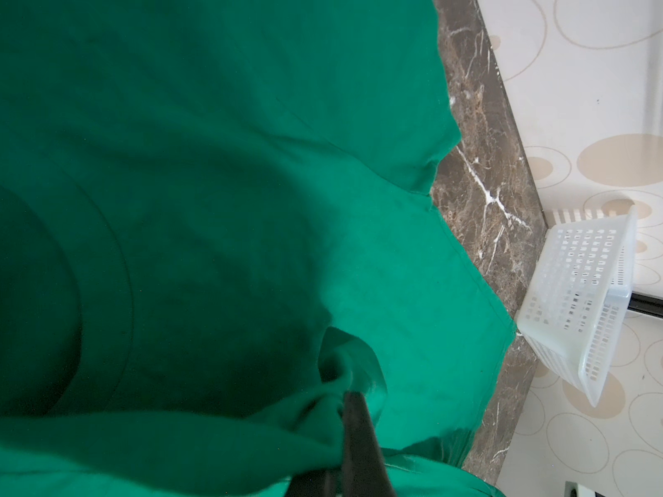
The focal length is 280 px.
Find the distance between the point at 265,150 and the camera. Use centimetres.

16 centimeters

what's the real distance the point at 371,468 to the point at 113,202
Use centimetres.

14 centimeters

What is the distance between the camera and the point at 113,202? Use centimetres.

12 centimeters

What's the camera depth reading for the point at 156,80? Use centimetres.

12 centimeters

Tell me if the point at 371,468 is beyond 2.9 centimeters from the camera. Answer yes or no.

yes

